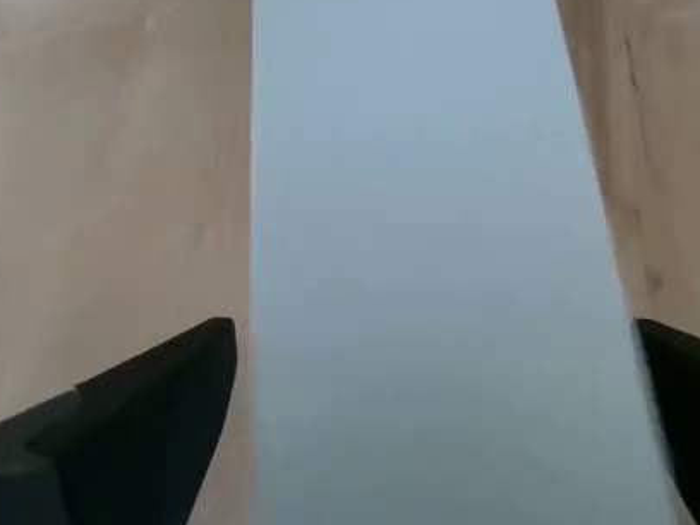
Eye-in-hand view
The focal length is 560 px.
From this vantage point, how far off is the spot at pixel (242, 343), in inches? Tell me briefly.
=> The depth is 4.9 inches.
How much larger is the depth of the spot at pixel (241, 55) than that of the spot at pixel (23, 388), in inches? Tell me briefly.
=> It's 1.0 inches deeper.
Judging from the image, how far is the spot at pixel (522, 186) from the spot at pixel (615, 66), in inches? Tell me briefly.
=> 2.7 inches or so.
